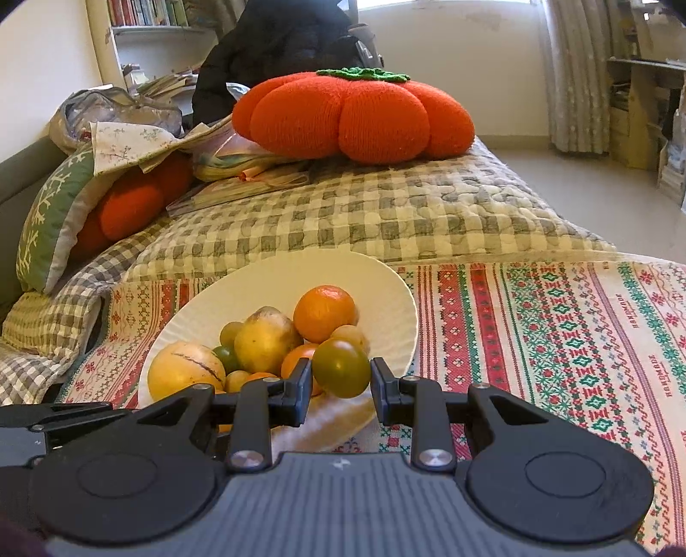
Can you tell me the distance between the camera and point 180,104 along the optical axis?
3.283 ft

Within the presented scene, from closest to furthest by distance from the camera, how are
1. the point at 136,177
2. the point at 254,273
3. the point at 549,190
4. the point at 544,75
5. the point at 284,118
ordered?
the point at 254,273
the point at 284,118
the point at 136,177
the point at 549,190
the point at 544,75

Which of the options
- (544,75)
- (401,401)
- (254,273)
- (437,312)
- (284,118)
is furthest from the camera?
(544,75)

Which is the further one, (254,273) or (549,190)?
(549,190)

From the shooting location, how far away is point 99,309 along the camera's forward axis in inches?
13.92

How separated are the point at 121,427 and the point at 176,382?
130 mm

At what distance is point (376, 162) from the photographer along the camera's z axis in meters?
0.38

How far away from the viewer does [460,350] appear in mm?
220

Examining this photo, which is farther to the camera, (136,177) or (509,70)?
(509,70)

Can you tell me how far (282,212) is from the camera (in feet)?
1.13

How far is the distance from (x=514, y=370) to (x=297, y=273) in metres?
0.20

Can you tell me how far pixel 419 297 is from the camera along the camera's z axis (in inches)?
10.47

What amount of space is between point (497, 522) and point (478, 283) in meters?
0.25

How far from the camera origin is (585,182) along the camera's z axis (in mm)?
1243

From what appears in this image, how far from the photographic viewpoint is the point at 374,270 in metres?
0.25

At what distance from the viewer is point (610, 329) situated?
0.19 meters

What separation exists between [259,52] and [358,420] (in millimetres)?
1197

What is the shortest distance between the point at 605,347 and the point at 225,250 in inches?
14.74

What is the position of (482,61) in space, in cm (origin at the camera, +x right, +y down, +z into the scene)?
(90.2, -145.9, 148.9)

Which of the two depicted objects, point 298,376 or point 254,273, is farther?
point 254,273

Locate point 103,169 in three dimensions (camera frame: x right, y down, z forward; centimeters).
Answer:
(-40.0, -20.6, 40.0)

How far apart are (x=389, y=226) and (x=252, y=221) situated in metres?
0.16

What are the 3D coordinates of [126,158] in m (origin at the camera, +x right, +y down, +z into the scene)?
(-0.374, -0.232, 0.431)
